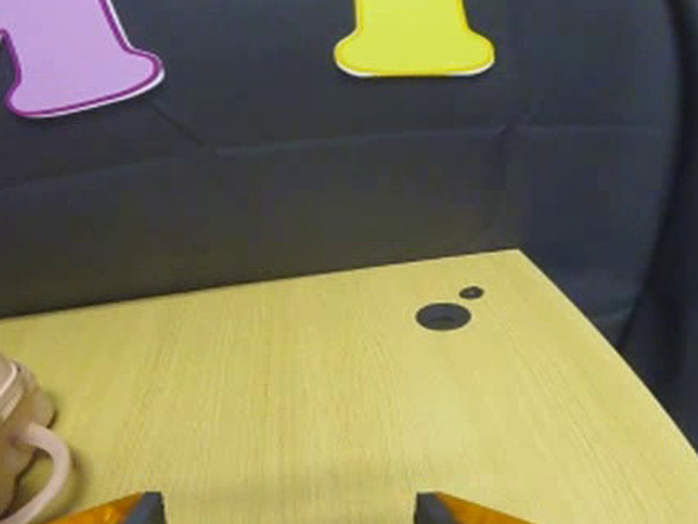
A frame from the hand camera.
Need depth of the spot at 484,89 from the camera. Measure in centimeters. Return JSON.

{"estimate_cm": 45.6}

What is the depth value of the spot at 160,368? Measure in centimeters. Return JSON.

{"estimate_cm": 43.5}

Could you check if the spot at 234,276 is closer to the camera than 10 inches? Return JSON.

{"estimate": false}

